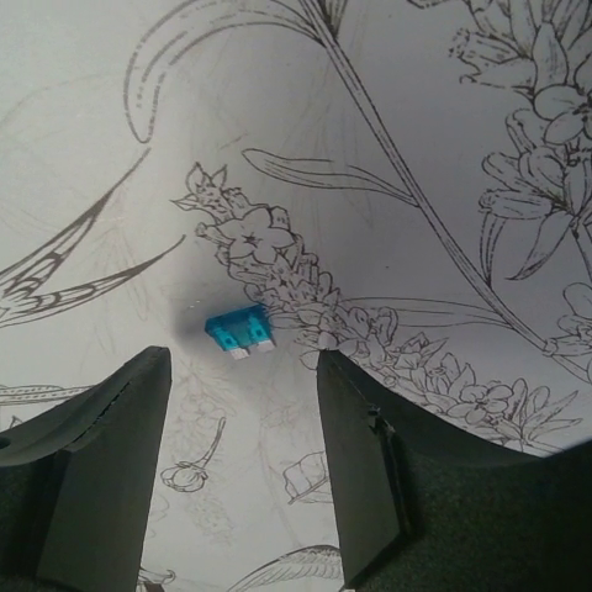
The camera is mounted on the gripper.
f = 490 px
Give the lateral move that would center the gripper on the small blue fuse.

0.3 centimetres right

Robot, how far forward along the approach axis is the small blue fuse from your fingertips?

0.8 centimetres

